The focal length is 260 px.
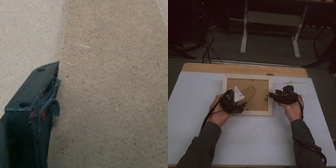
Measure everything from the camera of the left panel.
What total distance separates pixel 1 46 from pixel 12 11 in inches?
0.94

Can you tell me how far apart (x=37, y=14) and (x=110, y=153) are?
0.112 meters

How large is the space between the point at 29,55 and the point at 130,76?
79 mm

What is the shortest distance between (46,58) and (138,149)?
90 mm

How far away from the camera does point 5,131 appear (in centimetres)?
6.8

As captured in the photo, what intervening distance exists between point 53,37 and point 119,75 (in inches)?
2.94

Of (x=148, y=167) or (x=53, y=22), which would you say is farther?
(x=53, y=22)

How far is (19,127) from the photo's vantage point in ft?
0.234

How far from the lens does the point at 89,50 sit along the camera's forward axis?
100 mm

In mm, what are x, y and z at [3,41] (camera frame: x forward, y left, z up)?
(165, 50, 27)

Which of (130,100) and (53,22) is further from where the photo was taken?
(53,22)

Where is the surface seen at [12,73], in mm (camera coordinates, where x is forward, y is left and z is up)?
(154, 41, 6)

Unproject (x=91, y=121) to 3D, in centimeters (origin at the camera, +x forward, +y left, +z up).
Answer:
(8.4, -0.3, -1.2)

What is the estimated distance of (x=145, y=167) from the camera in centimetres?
7.6

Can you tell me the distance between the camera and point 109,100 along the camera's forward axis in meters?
0.088

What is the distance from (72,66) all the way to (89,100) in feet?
0.051

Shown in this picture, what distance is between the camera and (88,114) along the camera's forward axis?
0.280ft

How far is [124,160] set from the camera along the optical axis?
77 millimetres

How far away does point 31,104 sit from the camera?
2.86 inches

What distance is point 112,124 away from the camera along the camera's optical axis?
3.28 inches
